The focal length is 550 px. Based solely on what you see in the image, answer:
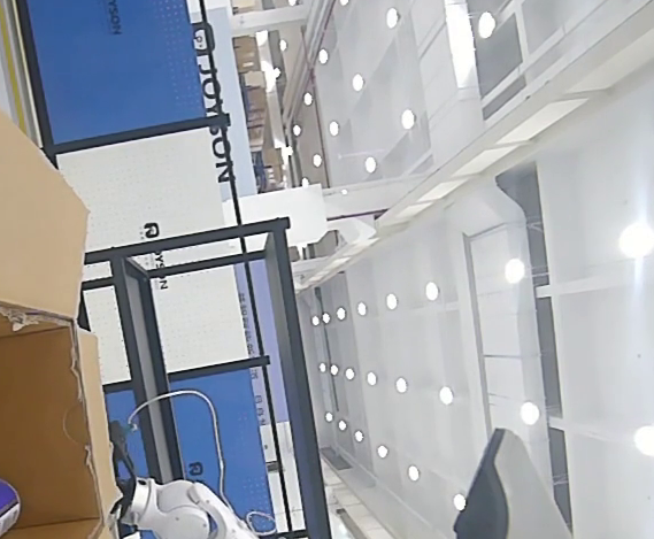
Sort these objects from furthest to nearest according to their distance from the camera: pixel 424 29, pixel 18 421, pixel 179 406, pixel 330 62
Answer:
pixel 330 62, pixel 424 29, pixel 179 406, pixel 18 421

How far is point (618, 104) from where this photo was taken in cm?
503.2

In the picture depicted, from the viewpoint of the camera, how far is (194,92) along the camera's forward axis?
131.69 inches

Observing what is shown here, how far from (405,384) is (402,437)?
68.5 cm

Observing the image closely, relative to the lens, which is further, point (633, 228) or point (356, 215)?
point (356, 215)

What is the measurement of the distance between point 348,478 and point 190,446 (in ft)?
13.727

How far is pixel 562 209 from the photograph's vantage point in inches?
210.38

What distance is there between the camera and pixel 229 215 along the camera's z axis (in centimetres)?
325.7

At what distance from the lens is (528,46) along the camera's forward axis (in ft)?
17.458

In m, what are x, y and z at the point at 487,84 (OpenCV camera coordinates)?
(1.383, -1.579, 5.649)

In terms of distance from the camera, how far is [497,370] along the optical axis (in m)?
5.784

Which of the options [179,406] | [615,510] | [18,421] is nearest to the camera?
[18,421]

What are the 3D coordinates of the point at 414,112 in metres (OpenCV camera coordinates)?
(0.832, -1.514, 6.205)

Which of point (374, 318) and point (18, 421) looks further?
point (374, 318)

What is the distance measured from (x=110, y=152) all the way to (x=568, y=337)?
161.35 inches

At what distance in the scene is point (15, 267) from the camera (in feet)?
1.285

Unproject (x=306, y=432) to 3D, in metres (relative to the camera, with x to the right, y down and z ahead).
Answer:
(-0.038, 0.344, 1.163)

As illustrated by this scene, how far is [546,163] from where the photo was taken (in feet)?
18.042

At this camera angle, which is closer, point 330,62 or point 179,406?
point 179,406

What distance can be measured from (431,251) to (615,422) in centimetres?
256.7

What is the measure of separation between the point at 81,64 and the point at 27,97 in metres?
0.357

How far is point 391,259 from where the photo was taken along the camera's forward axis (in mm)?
7001

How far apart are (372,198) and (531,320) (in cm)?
196.6
